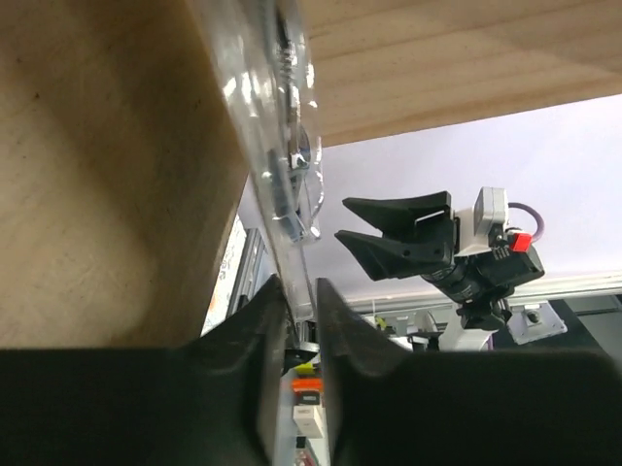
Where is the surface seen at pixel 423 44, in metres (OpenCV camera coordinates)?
(0.052, -0.083, 0.164)

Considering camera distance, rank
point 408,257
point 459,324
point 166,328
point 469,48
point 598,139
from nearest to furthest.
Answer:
point 166,328
point 469,48
point 408,257
point 459,324
point 598,139

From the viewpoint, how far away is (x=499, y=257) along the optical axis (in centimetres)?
44.8

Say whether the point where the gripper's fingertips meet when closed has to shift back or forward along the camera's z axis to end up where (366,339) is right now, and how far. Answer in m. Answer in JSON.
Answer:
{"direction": "back", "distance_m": 0.066}

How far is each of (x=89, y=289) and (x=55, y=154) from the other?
1.11 inches

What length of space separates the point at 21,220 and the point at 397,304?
1.027m

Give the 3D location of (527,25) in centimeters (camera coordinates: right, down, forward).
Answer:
(9.3, -8.7, 15.6)

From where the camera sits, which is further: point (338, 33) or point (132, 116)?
point (338, 33)

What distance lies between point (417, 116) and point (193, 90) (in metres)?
0.106

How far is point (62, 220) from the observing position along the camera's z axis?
0.075 meters

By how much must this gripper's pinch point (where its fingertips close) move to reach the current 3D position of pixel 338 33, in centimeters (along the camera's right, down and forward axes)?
(1.7, -10.6, 1.4)

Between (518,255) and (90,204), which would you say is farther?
(518,255)

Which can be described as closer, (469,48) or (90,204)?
(90,204)

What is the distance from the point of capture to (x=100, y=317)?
82mm

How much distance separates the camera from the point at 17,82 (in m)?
0.068

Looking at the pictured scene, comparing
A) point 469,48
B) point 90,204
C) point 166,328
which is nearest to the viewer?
point 90,204

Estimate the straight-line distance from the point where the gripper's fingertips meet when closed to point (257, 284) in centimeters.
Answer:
70.7

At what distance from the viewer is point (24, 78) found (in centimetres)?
6.9

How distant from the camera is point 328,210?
0.838m

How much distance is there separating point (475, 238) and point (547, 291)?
2.359 feet

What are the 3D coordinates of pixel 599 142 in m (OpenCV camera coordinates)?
(0.545, -0.174, 0.693)

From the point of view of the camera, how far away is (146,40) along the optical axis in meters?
0.109

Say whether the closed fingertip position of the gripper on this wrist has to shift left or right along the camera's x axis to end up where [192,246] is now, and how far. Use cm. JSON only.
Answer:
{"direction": "left", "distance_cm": 3.5}

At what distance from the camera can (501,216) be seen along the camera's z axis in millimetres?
379

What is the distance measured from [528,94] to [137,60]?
16.5 centimetres

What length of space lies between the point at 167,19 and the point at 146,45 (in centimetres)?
1.9

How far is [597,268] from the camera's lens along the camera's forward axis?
0.940 m
